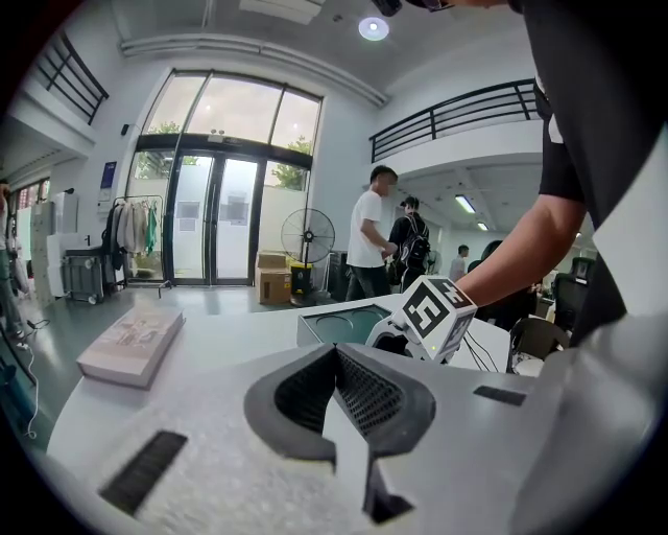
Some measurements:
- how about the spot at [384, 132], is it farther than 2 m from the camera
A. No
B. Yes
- B
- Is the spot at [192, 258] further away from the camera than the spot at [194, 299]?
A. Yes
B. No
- A
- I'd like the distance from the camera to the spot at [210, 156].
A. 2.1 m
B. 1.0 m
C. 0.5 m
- A
